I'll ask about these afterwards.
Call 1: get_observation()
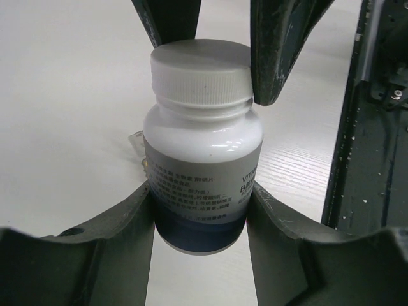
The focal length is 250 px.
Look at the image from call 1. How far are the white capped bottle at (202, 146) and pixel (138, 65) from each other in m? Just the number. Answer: 0.358
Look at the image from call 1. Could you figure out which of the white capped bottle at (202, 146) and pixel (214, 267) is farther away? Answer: pixel (214, 267)
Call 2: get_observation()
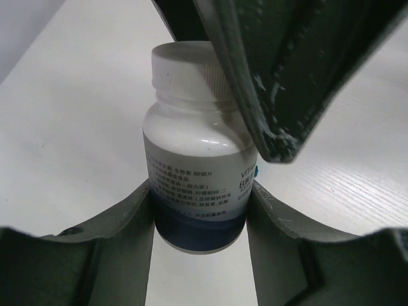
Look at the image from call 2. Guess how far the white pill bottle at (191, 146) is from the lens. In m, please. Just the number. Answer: 0.089
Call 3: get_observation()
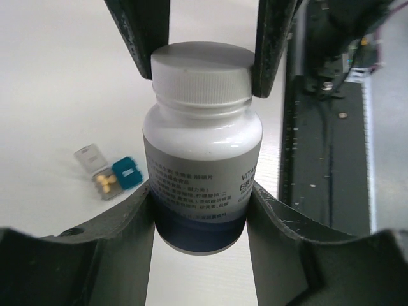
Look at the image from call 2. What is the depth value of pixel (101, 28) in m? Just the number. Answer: 0.462
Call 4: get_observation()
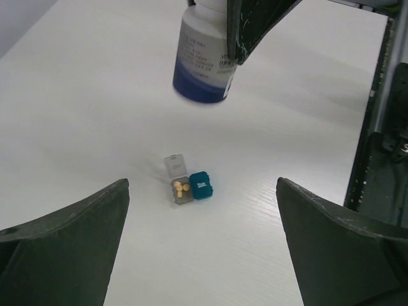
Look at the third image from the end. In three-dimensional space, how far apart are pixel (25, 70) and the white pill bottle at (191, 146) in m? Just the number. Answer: 0.541
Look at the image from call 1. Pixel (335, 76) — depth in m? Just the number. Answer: 0.389
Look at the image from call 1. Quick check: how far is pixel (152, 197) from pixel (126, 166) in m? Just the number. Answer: 0.247
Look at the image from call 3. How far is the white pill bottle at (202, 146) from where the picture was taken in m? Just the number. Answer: 0.088
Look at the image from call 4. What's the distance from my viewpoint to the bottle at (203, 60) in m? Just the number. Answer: 0.179
